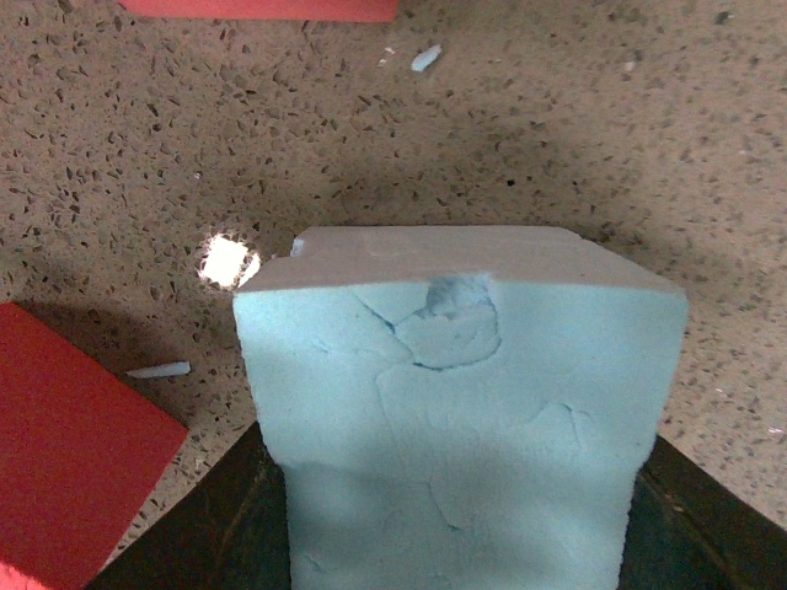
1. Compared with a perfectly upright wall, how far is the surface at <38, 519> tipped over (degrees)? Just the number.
8
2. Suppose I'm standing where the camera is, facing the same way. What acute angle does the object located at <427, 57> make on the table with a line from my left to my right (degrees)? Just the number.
43
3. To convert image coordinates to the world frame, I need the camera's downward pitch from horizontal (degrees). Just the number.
75
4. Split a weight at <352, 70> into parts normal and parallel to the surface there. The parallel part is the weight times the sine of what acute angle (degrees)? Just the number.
0
